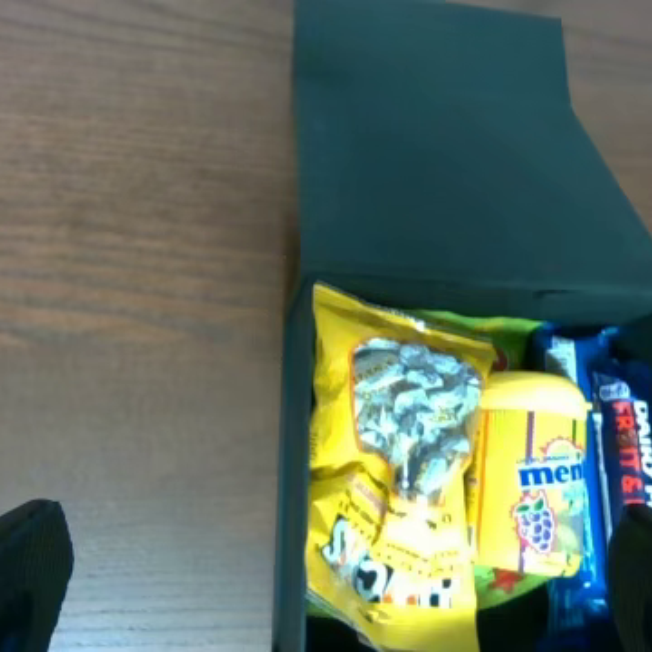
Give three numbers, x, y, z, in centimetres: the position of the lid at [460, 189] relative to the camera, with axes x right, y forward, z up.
7.0, 32.4, 7.6
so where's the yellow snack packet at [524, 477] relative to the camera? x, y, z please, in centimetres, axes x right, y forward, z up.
8.8, 27.2, -6.9
